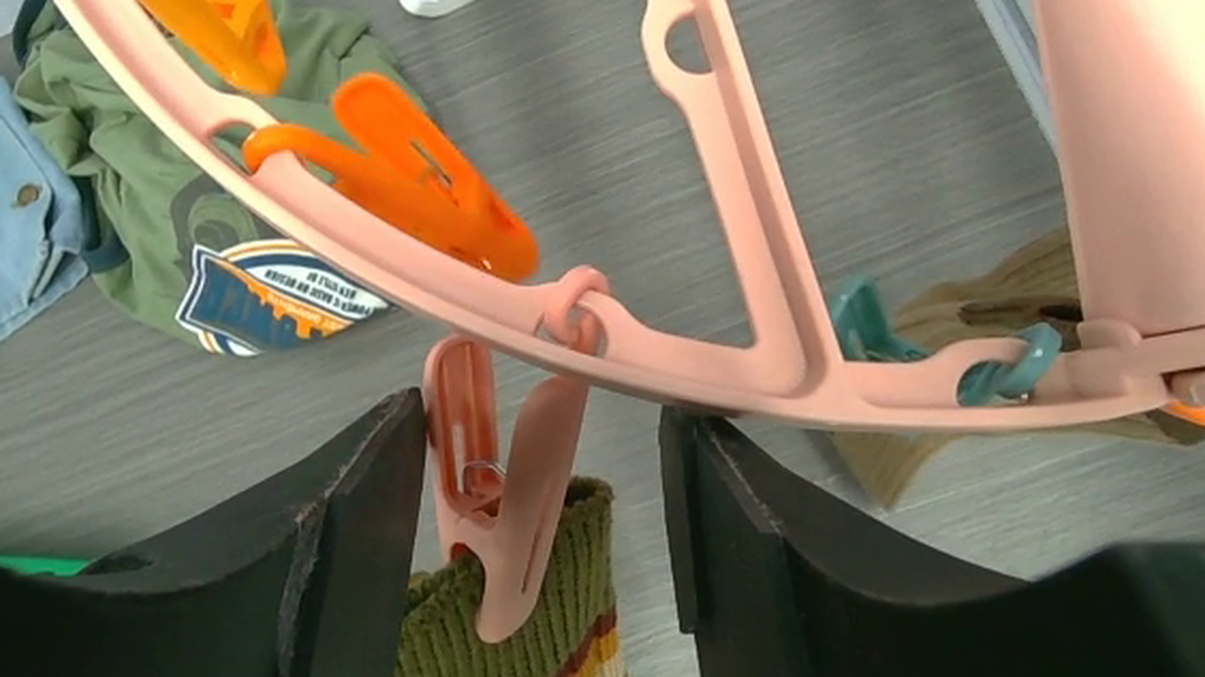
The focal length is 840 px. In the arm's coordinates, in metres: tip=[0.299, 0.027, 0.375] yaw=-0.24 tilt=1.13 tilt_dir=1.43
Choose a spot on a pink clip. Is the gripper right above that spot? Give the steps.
Pink clip: at (505, 513)
Spot straight below the gripper: (545, 420)
Offset right in the picture: about -0.010 m
Offset up in the picture: about -0.016 m
Picture right, in the arm's axes = (cos(yaw), sin(yaw)) = (cos(-0.24), sin(-0.24)) = (0.971, -0.238)
Picture up, in the arm's axes = (-sin(yaw), cos(yaw)) = (0.238, 0.971)
Move = offset right * picture right + offset up * picture up = -0.010 * (0.971, -0.238) + (-0.016) * (0.238, 0.971) = (-0.014, -0.013) m
Goal = tip + move = (0.299, 0.027) + (-0.014, -0.013) = (0.285, 0.014) m
Length of the move = sqrt((-0.014)^2 + (-0.013)^2) = 0.019 m
Lined up (within 0.02 m)? 0.019 < 0.02, so yes
